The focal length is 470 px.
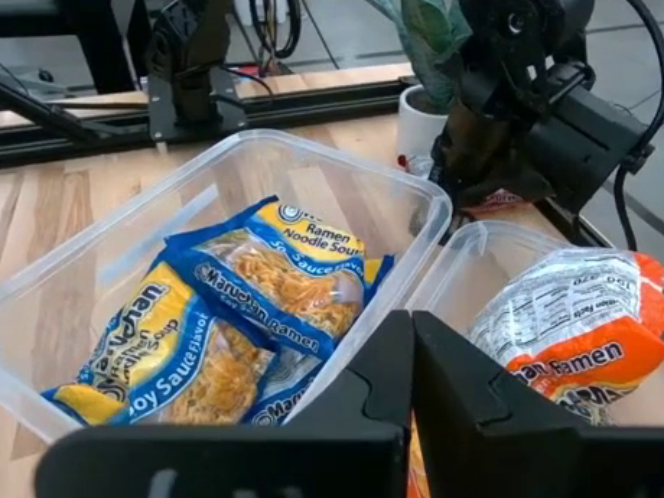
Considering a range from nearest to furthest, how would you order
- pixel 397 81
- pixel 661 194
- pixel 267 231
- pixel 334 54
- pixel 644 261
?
pixel 644 261 → pixel 267 231 → pixel 397 81 → pixel 661 194 → pixel 334 54

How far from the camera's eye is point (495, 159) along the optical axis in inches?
14.09

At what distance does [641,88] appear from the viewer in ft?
9.150

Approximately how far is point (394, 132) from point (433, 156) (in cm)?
27.7

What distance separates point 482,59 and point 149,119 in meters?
0.502

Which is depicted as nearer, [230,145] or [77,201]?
[230,145]

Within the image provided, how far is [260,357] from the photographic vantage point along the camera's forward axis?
0.312 meters

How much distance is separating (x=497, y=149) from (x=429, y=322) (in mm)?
288

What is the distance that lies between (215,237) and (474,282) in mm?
185

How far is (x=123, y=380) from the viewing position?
0.287m

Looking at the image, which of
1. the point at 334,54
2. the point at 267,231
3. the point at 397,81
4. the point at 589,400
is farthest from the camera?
the point at 334,54

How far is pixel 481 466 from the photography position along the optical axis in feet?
0.186

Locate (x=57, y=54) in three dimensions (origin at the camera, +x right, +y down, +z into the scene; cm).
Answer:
(-145.0, -103.3, 257.4)

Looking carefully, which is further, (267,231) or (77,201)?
(77,201)

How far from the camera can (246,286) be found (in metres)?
0.321

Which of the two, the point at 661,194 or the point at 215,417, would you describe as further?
the point at 661,194

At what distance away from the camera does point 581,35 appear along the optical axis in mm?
288

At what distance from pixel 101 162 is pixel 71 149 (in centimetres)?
4.3

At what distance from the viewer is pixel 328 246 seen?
1.161ft

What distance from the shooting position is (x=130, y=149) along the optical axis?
64.4 cm

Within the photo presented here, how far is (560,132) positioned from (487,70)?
6.7 centimetres

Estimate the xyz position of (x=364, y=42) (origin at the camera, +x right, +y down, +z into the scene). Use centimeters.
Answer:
(23.1, -142.8, 322.9)

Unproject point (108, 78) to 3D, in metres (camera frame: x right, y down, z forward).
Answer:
(-0.481, -0.370, 1.048)
